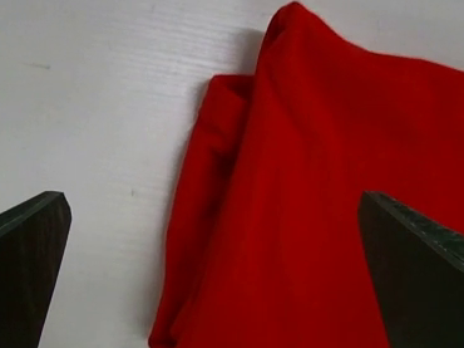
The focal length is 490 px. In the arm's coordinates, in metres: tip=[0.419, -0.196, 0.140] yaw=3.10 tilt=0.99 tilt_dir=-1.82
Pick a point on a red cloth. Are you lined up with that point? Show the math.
Red cloth: pixel (267, 310)
Spot straight below the gripper: (153, 194)
Error right in the image ≈ 0.059 m
Error up in the image ≈ -0.064 m
Image right, in the arm's axes = (cos(yaw), sin(yaw)) = (cos(3.10), sin(3.10)) = (-0.999, 0.042)
Image up, in the arm's axes = (-sin(yaw), cos(yaw)) = (-0.042, -0.999)
Move = error right · image right + error up · image up = 0.059 · (-0.999, 0.042) + (-0.064) · (-0.042, -0.999) = (-0.056, 0.066) m
Goal = tip + move = (0.419, -0.196) + (-0.056, 0.066) = (0.363, -0.130) m
Distance to move = √((-0.056)² + 0.066²) = 0.087 m
Lined up (within 0.02 m)? 0.087 ≥ 0.02, so no
